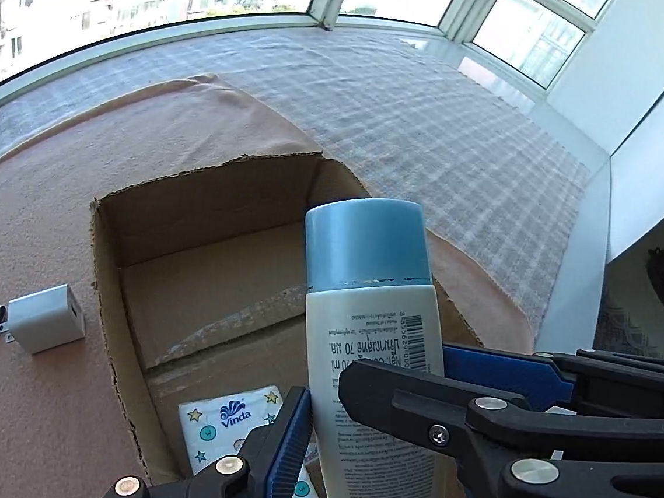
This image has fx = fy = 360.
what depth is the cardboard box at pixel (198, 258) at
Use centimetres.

22.5 cm or so.

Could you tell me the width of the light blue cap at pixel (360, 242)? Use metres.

roughly 0.041 m

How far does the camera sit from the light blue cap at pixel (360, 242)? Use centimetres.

It's roughly 11.4 cm from the lens.

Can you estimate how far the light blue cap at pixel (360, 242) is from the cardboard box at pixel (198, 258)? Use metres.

It comes to 0.164 m.

